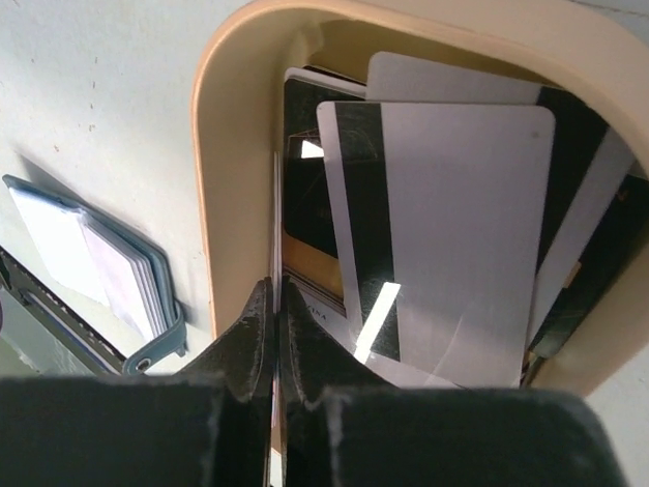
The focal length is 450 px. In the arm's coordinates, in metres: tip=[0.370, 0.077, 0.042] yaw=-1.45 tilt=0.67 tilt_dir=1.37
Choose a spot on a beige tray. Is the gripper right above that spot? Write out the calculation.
Beige tray: at (508, 31)
Where the gripper would land: (309, 258)
Offset right in the picture: about 0.047 m
Offset up in the picture: about 0.089 m
Picture right, in the arm's axes = (cos(yaw), sin(yaw)) = (cos(-1.45), sin(-1.45)) = (0.121, -0.993)
Picture up, in the arm's axes = (-sin(yaw), cos(yaw)) = (0.993, 0.121)
Move = offset right * picture right + offset up * picture up = 0.047 * (0.121, -0.993) + 0.089 * (0.993, 0.121) = (0.094, -0.036) m
Goal = tip + move = (0.370, 0.077) + (0.094, -0.036) = (0.464, 0.041) m
Distance to move = sqrt(0.094^2 + (-0.036)^2) = 0.101 m
Lined up (within 0.02 m)? 0.101 >= 0.02, so no
